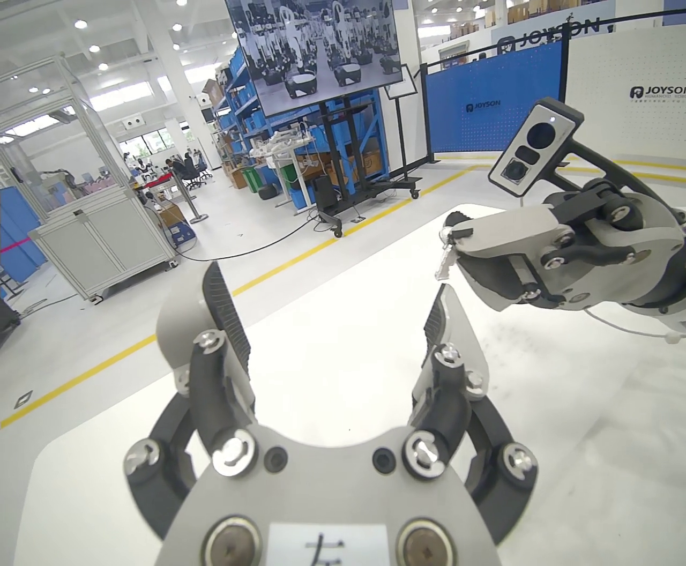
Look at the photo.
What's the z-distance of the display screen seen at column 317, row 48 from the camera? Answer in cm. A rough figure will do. 184cm
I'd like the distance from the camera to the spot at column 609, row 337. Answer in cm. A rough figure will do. 29cm
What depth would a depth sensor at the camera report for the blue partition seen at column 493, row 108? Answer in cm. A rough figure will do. 247cm
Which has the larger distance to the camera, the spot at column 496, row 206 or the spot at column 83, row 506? the spot at column 496, row 206
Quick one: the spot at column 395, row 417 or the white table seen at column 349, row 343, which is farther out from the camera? the white table seen at column 349, row 343
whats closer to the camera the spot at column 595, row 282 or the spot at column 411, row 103 the spot at column 595, row 282
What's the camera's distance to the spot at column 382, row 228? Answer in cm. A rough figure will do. 219cm
